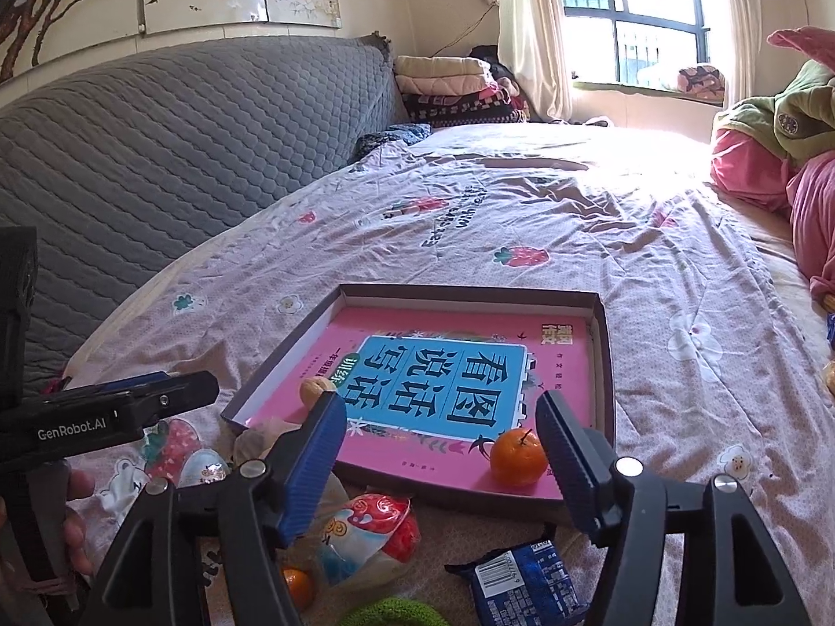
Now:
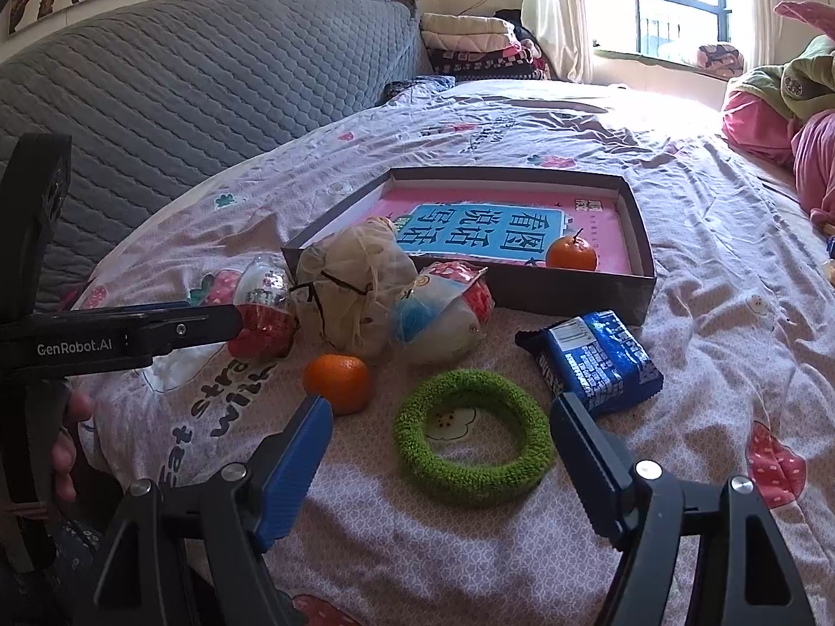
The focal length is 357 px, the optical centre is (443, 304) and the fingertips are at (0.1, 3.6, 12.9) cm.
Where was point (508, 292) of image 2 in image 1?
[447, 499]
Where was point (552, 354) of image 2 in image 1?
[476, 595]
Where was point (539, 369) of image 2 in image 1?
[469, 593]
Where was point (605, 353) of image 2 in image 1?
[531, 599]
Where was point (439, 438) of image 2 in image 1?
out of view
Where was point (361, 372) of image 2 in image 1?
[302, 583]
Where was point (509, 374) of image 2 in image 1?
[438, 596]
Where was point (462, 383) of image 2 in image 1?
[387, 616]
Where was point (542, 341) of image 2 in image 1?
[470, 577]
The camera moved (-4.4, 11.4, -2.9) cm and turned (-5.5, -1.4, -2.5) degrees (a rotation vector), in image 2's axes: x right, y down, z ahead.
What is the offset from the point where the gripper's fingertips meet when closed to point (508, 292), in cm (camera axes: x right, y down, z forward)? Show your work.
Match in image 1: (447, 499)
Lens distortion: too large to triangulate
Estimated depth ≈ 24.0 cm
Right of the camera = (x − centre x) × depth ÷ focal length = (508 − 443) × 24.0 ÷ 357 = 4.4 cm
Down from the camera = (y − centre y) × depth ÷ focal length = (292 − 304) × 24.0 ÷ 357 = -0.8 cm
Offset = (right, down, depth) − fingertips = (4.4, -0.8, 24.0) − (0.1, 3.6, 12.9) = (4.3, -4.4, 11.1) cm
Between the fingers? no
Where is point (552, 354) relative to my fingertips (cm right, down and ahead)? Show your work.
Match in image 1: (476, 595)
Lens distortion: too large to triangulate
Estimated depth ≈ 18.3 cm
Right of the camera ≈ 5.8 cm
Down from the camera ≈ 2.6 cm
Offset = (right, down, depth) − fingertips = (5.8, 2.6, 18.3) − (0.1, 3.6, 12.9) = (5.7, -1.0, 5.4) cm
Between the fingers? no
